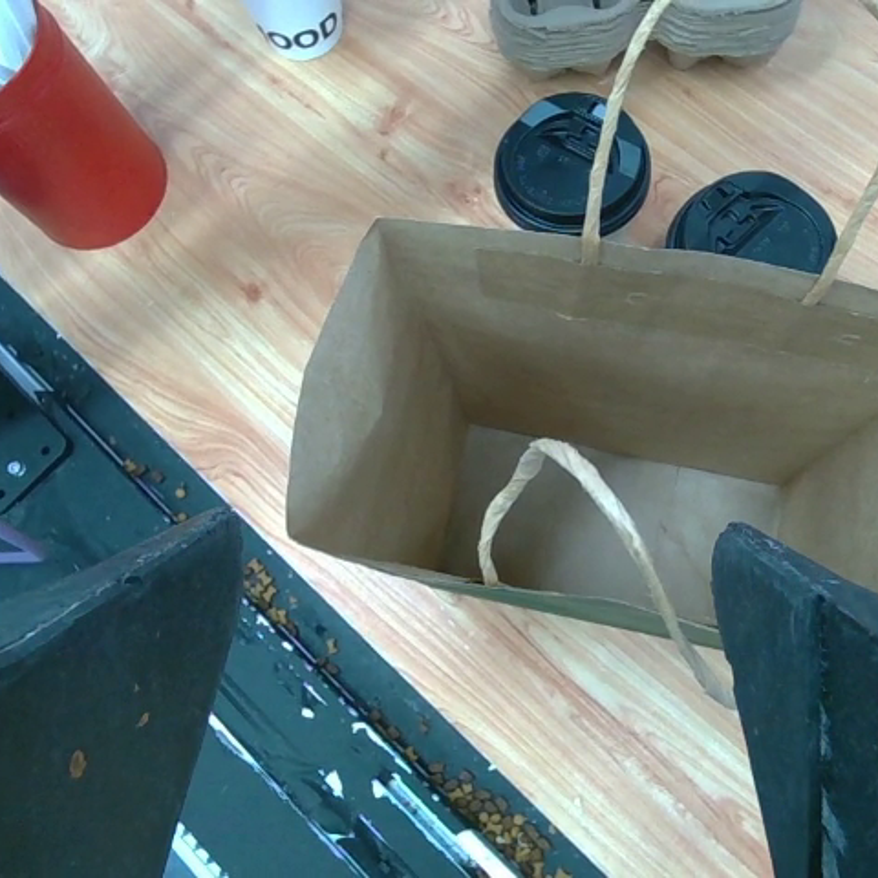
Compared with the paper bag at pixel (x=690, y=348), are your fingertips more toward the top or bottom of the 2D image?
bottom

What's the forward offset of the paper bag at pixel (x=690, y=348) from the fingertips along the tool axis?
14.4cm

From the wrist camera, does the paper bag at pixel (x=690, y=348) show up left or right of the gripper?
right

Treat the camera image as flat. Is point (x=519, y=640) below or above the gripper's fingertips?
below

